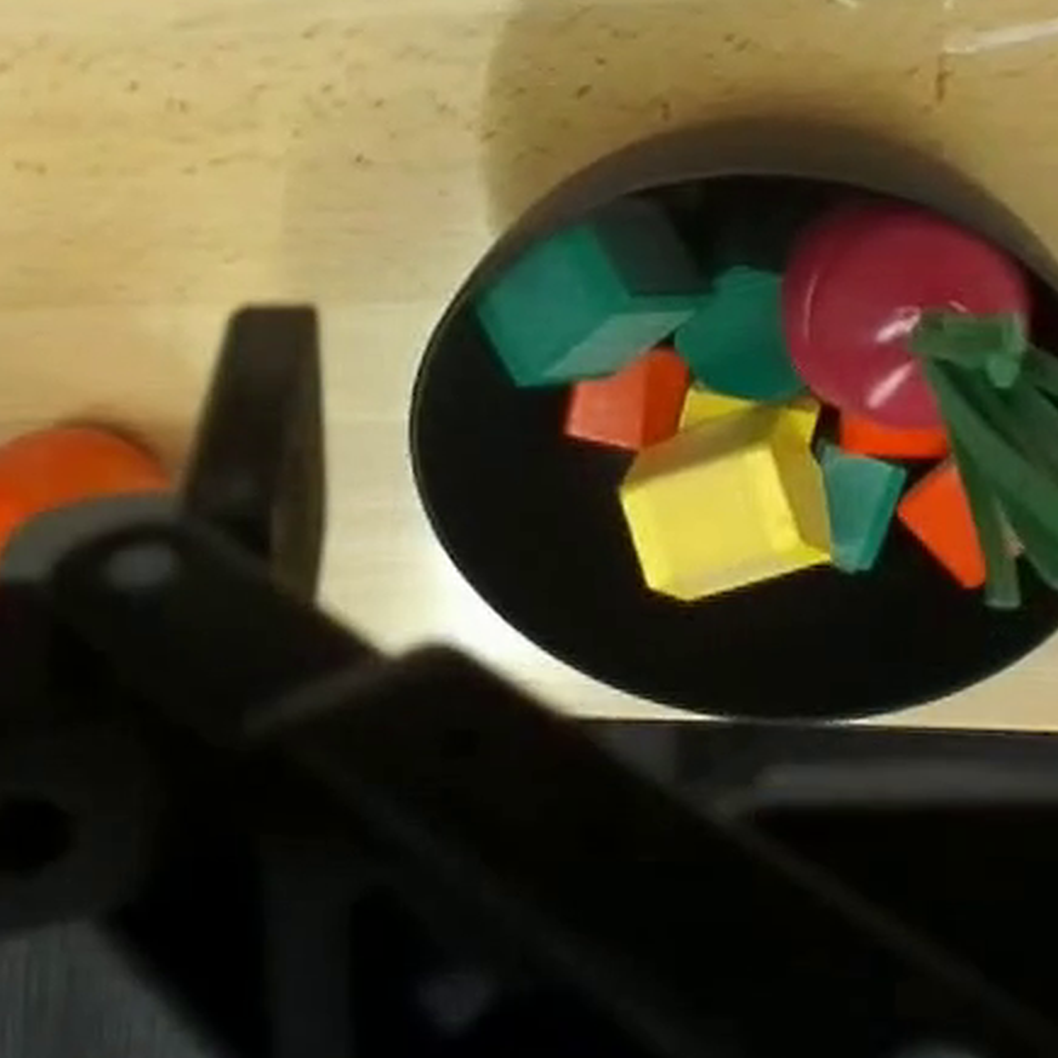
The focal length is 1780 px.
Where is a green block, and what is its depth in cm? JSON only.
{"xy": [588, 302], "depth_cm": 39.8}
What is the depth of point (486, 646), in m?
0.565
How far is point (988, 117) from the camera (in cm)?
43.1
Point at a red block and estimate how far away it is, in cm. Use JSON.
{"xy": [622, 411], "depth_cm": 45.1}
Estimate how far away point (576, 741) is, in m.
0.088
